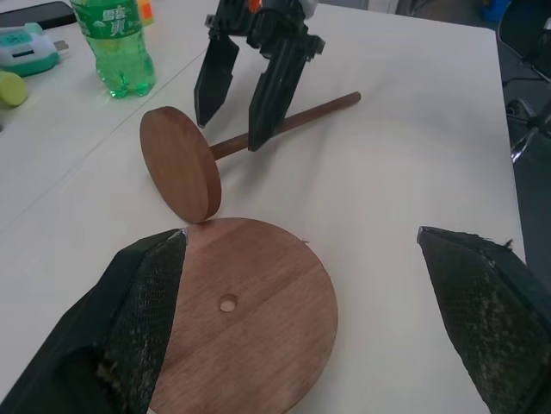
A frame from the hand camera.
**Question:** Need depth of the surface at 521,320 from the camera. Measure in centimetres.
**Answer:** 6.1 centimetres

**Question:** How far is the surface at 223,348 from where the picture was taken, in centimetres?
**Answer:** 20.0 centimetres

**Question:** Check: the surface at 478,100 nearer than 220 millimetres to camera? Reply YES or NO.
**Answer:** NO

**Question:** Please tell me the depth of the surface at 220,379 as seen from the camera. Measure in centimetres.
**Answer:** 18.9 centimetres

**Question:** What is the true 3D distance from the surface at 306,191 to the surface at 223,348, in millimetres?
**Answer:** 153 millimetres

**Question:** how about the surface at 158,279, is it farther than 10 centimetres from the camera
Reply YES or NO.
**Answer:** NO

